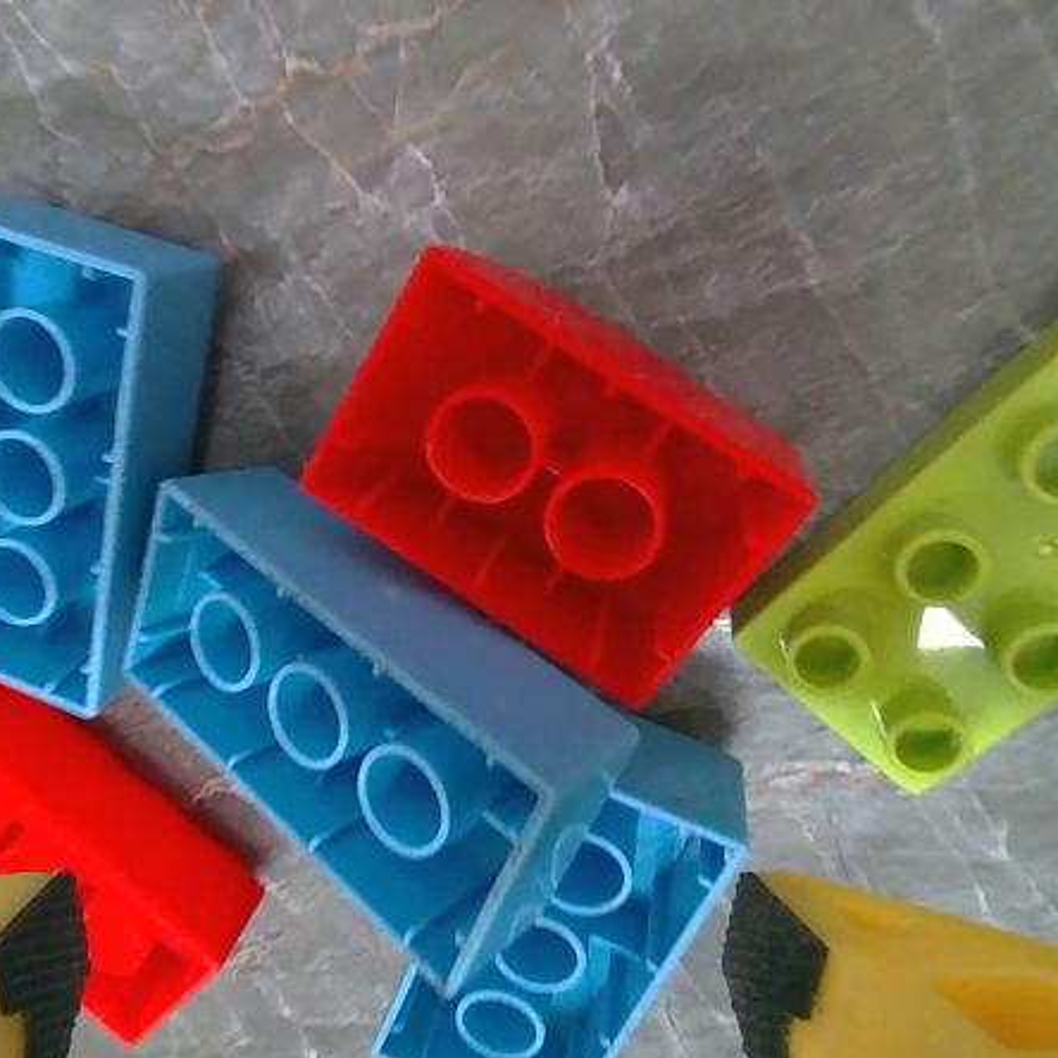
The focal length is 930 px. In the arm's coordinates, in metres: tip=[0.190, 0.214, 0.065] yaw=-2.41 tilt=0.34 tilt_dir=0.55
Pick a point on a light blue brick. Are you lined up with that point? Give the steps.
Light blue brick: at (525, 1042)
Going straight down, the gripper lands at: (437, 844)
Gap right in the picture ~ 0.008 m
Gap up in the picture ~ -0.048 m
Picture right, in the arm's axes = (cos(yaw), sin(yaw)) = (cos(-2.41), sin(-2.41)) = (-0.744, -0.668)
Picture up, in the arm's axes = (-sin(yaw), cos(yaw)) = (0.668, -0.744)
Move = gap right * picture right + gap up * picture up = 0.008 * (-0.744, -0.668) + (-0.048) * (0.668, -0.744) = (-0.038, 0.030) m
New position = tip + move = (0.190, 0.214) + (-0.038, 0.030) = (0.152, 0.244) m
Distance to move = sqrt((-0.038)**2 + 0.030**2) = 0.048 m
Lined up (within 0.02 m)? 0.048 >= 0.02, so no
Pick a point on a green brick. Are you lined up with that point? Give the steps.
Green brick: at (980, 582)
Going straight down, the gripper lands at: (437, 844)
Gap right in the picture ~ 0.053 m
Gap up in the picture ~ 0.029 m
Picture right, in the arm's axes = (cos(yaw), sin(yaw)) = (cos(-2.41), sin(-2.41)) = (-0.744, -0.668)
Picture up, in the arm's axes = (-sin(yaw), cos(yaw)) = (0.668, -0.744)
Move = gap right * picture right + gap up * picture up = 0.053 * (-0.744, -0.668) + 0.029 * (0.668, -0.744) = (-0.020, -0.057) m
New position = tip + move = (0.190, 0.214) + (-0.020, -0.057) = (0.170, 0.157) m
Distance to move = sqrt((-0.020)**2 + (-0.057)**2) = 0.060 m
Lined up (within 0.02 m)? 0.060 >= 0.02, so no
